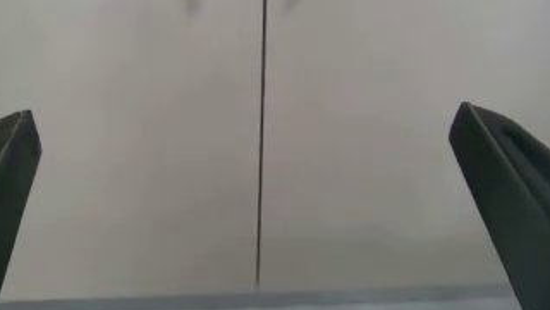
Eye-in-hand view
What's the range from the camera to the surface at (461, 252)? Roughly 0.744 m
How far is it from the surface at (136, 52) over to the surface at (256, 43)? Roughly 0.104 m
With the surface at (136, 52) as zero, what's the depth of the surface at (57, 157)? Roughly 0.078 m
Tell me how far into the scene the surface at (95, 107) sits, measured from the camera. Roughly 0.513 m
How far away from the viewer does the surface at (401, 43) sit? Roughly 0.502 m
